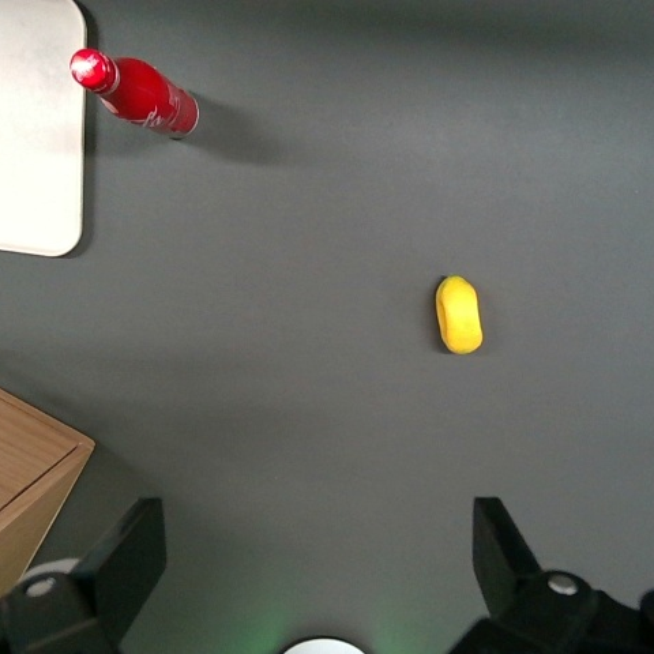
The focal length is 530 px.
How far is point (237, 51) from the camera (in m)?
0.53
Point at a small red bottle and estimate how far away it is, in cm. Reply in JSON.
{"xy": [135, 93], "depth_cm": 41.1}
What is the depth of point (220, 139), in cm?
55.2
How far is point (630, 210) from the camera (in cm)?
57.2
